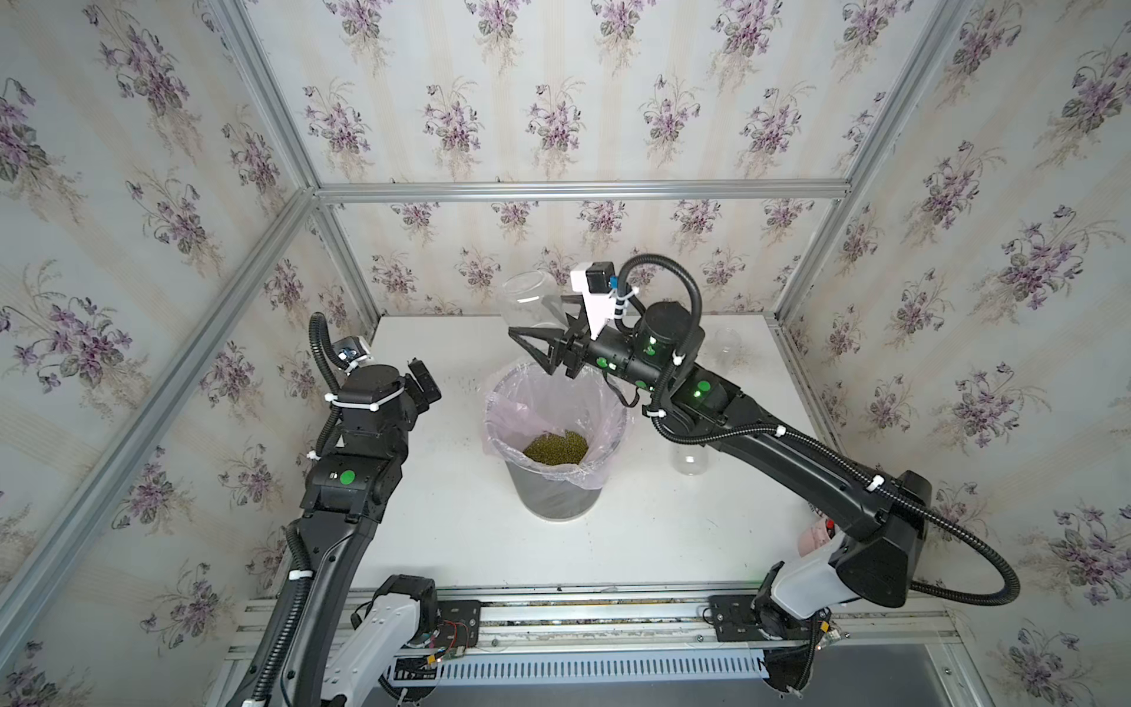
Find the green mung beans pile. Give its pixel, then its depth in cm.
(566, 447), 92.5 cm
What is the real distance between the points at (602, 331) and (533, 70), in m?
0.591
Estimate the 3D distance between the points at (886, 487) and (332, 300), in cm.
113.8
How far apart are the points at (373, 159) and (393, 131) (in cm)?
8.3
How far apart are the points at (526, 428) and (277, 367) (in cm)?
52.0
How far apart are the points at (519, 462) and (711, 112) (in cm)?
79.0
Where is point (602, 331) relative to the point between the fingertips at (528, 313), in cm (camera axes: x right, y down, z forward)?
10.0, 2.8, -4.4
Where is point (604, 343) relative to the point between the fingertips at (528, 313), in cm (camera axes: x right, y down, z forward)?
10.2, 4.4, -4.9
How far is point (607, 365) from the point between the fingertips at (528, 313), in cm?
13.5
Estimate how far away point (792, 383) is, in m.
1.100
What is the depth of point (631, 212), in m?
1.056
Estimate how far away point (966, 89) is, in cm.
73.3
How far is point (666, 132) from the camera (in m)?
0.915
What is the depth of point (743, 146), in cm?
93.1
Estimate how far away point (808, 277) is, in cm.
115.6
